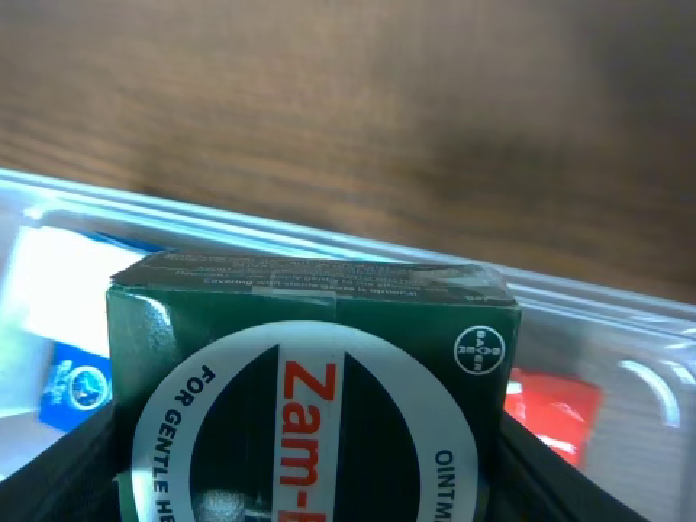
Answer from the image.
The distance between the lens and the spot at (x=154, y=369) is 6.7 centimetres.
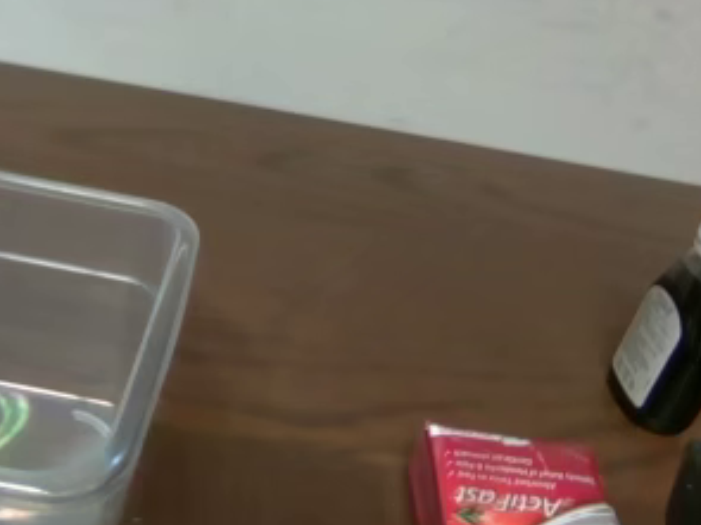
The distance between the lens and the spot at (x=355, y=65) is 58.6 centimetres.
